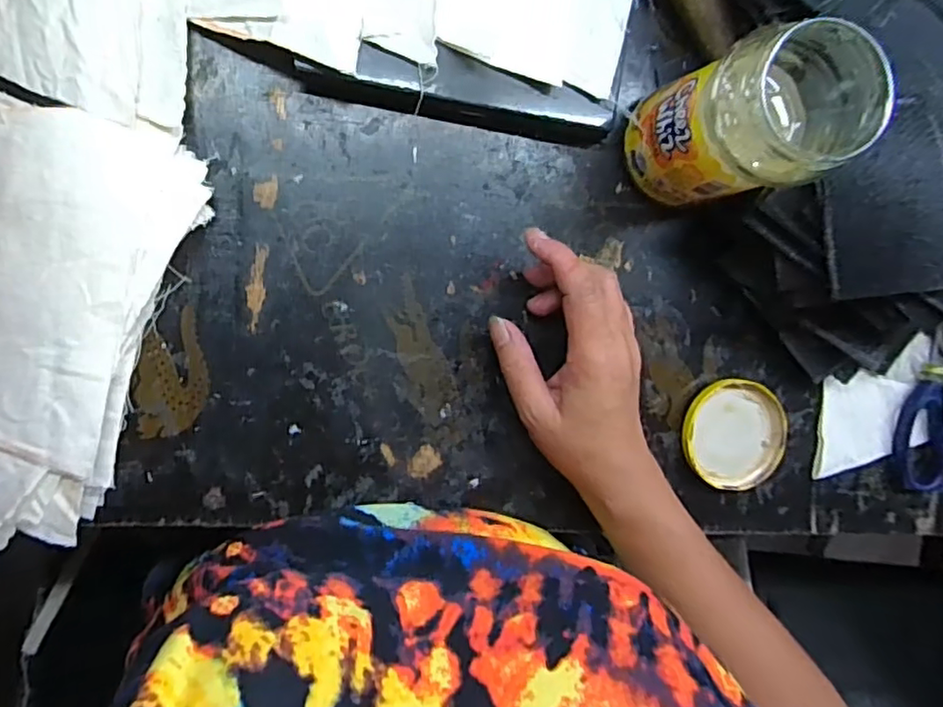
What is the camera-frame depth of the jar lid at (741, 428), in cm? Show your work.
Edges: (734, 378), (734, 492)
Real size parallel to the image plane ≈ 7.7 cm
Size in pixels = 492 - 378 = 114 px
Focal length ≈ 610 px
Depth = focal length × real size / size in pixels = 610 × 7.7 / 114 = 41.2 cm
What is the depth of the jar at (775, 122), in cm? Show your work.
Edges: (635, 185), (885, 52)
Real size parallel to the image plane ≈ 15.8 cm
Size in pixels = √((885 - 635)² + (185 - 52)²) = 283 px
Depth = focal length × real size / size in pixels = 610 × 15.8 / 283 = 34.1 cm
